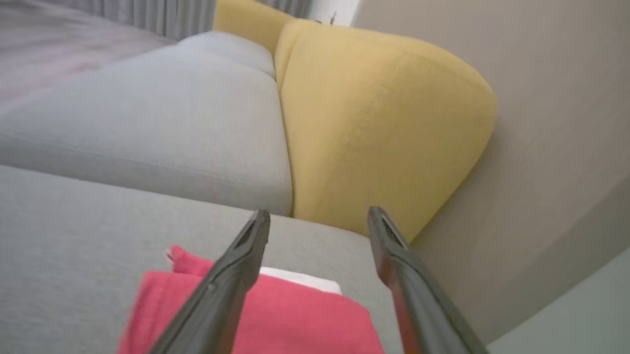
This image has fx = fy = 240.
> Is the beige wall seen at (556, 123) or the surface at (214, 295) the nearer one? Return JSON.
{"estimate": "surface at (214, 295)"}
> Between the garment seen at (275, 319) and the surface at (282, 57), which is further from where the shot was taken? Return JSON.
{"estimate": "surface at (282, 57)"}
> Measured from the camera, is the surface at (534, 226) farther than the surface at (167, 293)? Return JSON.
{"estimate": true}
> What's the camera's distance to the surface at (535, 35)? Report lengths in cm. Return JSON.
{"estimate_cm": 44}
